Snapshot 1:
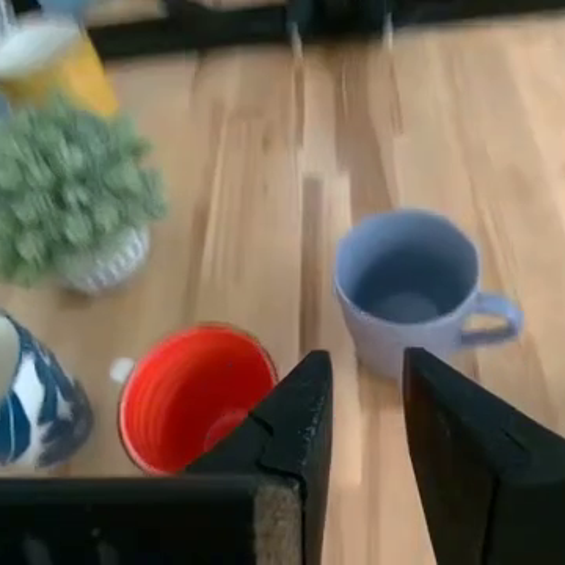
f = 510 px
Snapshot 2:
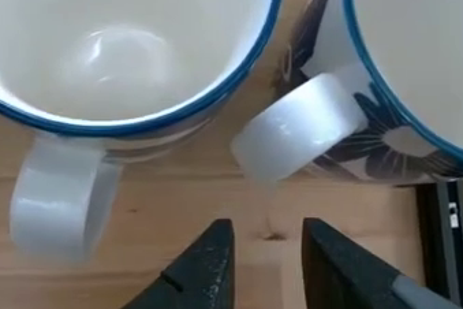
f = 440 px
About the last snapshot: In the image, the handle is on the right.
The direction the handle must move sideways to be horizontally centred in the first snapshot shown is left.
